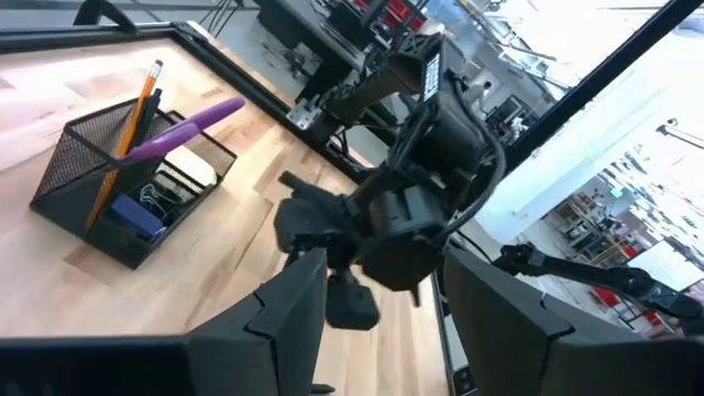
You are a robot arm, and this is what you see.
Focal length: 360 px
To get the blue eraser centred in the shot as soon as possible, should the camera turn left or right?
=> left
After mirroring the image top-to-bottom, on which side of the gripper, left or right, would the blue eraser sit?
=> left
